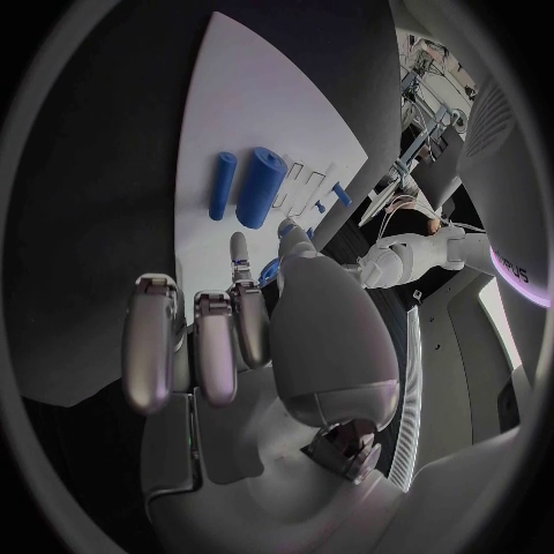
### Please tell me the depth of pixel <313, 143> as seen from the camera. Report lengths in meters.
0.160m

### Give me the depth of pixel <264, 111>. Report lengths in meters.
0.097m

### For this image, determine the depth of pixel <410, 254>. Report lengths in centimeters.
33.0cm

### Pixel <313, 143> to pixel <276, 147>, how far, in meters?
0.059m

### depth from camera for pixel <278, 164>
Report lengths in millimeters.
119mm

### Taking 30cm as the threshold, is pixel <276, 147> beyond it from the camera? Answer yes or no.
no

